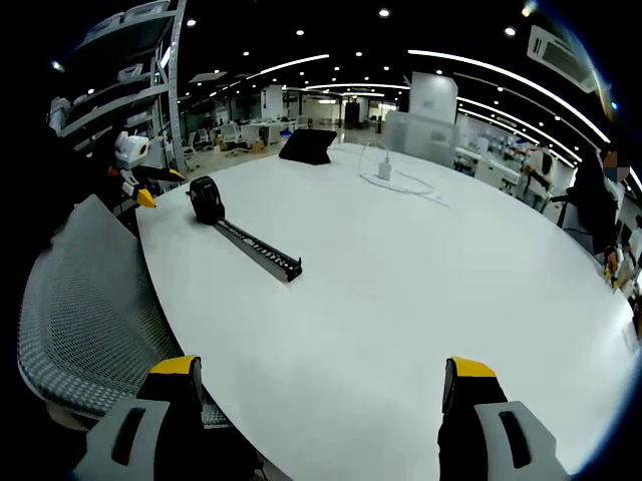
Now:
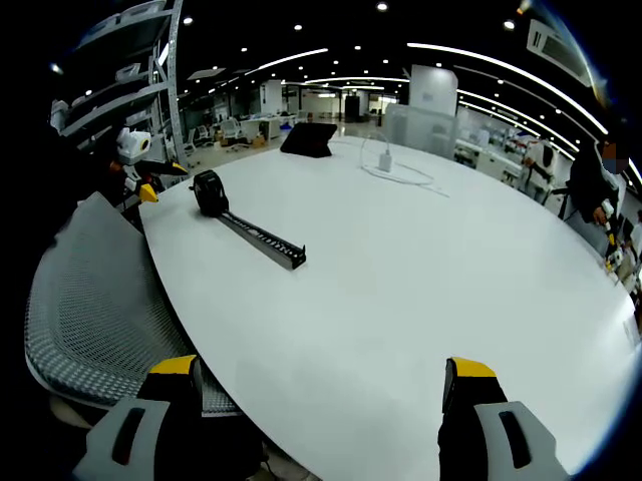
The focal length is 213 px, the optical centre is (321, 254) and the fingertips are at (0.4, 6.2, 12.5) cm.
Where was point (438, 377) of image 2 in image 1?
[438, 379]
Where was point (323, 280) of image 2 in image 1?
[319, 289]
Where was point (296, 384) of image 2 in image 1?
[291, 391]
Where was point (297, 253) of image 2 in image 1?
[293, 265]
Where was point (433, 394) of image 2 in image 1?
[433, 395]
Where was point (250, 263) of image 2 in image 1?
[244, 273]
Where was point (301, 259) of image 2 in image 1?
[297, 271]
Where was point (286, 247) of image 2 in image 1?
[281, 258]
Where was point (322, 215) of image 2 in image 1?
[319, 225]
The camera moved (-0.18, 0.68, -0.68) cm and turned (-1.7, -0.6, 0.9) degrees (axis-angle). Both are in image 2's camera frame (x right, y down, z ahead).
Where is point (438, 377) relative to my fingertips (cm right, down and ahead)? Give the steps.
Same point in image 1: (438, 379)
Lens distortion: too large to triangulate
Estimated depth ≈ 14.9 cm
Right of the camera ≈ 10.7 cm
Down from the camera ≈ 11.3 cm
From the fingertips = (right, down, depth) − fingertips = (10.7, 11.3, 14.9) − (0.4, 6.2, 12.5) = (10.3, 5.1, 2.4) cm
Would closing now pinch that exact spot? no
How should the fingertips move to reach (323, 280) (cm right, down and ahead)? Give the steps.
Same point in image 1: (319, 289)
Lens distortion: small
With the camera's turn undone = (319, 289) rotated by (1.7, 0.6, -0.9) degrees = (322, 283)
Disparity in y = 283 − 280 = 3 px, too small to triangulate
Estimated depth ≈ 24.9 cm
Right of the camera = (x − centre x) × depth ÷ focal length = (323 − 321) × 24.9 ÷ 213 = 0.2 cm
Down from the camera = (y − centre y) × depth ÷ focal length = (280 − 254) × 24.9 ÷ 213 = 3.0 cm
From the fingertips = (right, down, depth) − fingertips = (0.2, 3.0, 24.9) − (0.4, 6.2, 12.5) = (-0.2, -3.2, 12.4) cm
Would closing now pinch that exact spot? no
